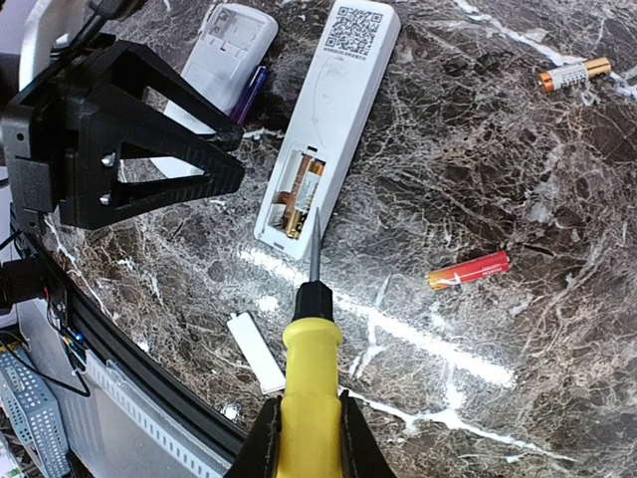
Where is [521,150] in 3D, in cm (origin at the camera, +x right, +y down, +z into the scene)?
(10.7, -4.5, 14.6)

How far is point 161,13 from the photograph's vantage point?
0.788ft

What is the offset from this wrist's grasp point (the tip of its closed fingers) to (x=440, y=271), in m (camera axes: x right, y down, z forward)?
(0.067, -0.036, 0.072)

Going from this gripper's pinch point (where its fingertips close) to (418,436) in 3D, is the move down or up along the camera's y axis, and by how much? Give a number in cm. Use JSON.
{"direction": "down", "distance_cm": 7.7}

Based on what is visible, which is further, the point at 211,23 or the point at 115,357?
the point at 115,357

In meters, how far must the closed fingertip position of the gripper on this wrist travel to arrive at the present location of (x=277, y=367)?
0.143

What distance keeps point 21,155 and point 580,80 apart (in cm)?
24.5

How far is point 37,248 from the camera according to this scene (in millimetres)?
404

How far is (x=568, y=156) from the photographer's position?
0.442ft

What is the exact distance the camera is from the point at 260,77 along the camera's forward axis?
19.6 centimetres

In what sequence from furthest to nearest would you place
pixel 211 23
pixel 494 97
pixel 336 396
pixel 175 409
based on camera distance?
pixel 175 409, pixel 211 23, pixel 494 97, pixel 336 396

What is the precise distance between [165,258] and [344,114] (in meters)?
0.189

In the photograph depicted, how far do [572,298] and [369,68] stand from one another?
0.526ft

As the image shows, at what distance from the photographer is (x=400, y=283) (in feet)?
0.606

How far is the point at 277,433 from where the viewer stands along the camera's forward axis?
0.072 metres

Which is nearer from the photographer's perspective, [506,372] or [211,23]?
[506,372]

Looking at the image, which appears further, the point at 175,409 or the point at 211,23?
the point at 175,409

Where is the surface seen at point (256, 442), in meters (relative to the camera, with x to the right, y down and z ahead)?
(-0.012, 0.045, 0.066)

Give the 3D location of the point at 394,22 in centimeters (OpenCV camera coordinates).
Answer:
(4.4, -11.3, 14.9)

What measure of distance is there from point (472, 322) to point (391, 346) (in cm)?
5.0

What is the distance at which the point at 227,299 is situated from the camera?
242 millimetres

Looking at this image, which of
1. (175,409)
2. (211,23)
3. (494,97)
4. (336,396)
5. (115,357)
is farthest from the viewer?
(115,357)

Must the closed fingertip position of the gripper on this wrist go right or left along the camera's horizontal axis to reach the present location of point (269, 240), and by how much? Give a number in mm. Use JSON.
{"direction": "left", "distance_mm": 23}

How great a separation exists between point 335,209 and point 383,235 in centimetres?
3.2

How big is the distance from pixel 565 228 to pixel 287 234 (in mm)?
152

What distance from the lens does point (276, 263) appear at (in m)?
0.219

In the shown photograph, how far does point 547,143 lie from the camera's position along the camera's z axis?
5.47 inches
